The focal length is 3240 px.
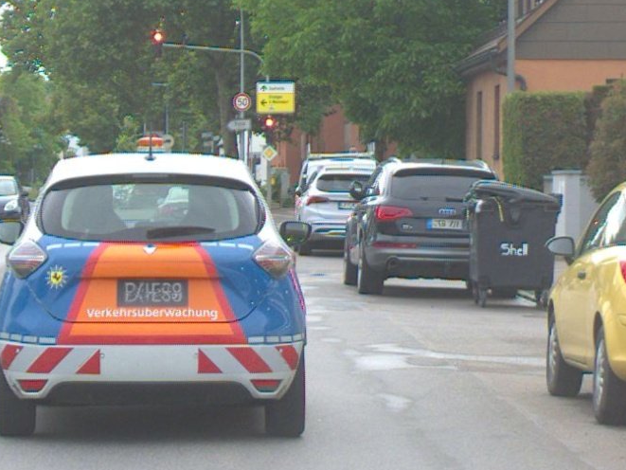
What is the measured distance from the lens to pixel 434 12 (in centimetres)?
7240

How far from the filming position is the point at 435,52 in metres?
71.1

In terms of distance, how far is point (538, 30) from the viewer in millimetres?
62063

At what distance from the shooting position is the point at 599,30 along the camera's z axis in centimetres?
6248

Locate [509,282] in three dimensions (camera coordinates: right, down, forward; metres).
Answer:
(2.28, 0.55, 37.86)

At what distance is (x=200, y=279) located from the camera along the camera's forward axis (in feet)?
55.3

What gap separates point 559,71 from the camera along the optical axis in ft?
205

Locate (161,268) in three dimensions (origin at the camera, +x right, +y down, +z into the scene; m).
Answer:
(-0.79, 0.18, 16.86)

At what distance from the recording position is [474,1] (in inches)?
2826

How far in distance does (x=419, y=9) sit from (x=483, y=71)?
2090 mm

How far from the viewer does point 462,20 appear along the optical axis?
7204cm

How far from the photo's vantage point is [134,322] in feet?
55.2

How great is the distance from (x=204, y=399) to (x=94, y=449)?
670 millimetres

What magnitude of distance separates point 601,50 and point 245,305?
4618 centimetres

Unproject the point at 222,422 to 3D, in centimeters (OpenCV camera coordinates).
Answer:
(-47, 96, 1676)
